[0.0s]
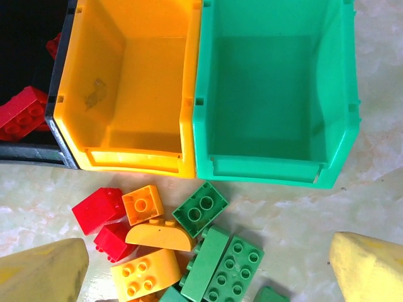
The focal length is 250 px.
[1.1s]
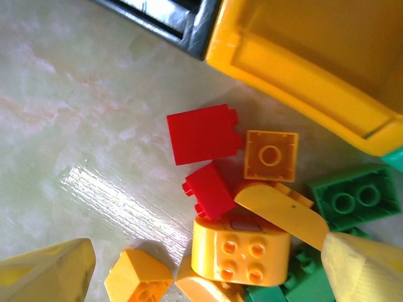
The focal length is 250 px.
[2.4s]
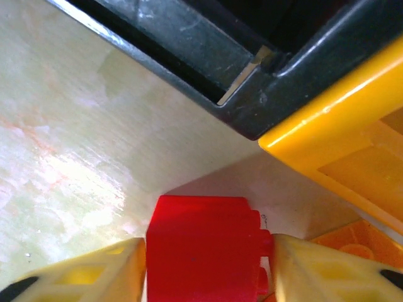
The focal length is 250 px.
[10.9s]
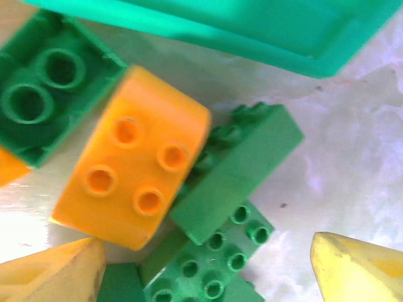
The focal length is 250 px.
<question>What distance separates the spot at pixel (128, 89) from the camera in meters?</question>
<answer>0.073 meters</answer>
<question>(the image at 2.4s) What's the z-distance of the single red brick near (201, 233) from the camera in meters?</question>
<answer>0.080 meters</answer>
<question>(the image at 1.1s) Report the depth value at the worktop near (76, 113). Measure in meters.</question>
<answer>0.188 meters</answer>
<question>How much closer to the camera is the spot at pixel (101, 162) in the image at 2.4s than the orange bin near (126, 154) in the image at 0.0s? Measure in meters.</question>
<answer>0.126 meters</answer>
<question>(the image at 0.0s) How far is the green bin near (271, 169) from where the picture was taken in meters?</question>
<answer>0.214 meters</answer>
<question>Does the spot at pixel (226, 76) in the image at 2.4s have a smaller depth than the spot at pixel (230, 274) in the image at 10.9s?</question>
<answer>Yes</answer>
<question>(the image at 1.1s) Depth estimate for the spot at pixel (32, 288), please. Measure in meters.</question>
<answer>0.063 meters</answer>
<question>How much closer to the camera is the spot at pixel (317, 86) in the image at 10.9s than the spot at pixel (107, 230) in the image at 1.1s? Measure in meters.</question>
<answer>0.049 meters</answer>
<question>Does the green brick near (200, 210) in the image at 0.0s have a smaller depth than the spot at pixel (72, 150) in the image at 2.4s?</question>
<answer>No</answer>
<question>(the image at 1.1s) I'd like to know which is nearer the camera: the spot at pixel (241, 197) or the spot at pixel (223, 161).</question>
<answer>The spot at pixel (241, 197)</answer>
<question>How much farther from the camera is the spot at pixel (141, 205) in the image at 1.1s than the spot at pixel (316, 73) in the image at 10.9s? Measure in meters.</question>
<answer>0.082 meters</answer>
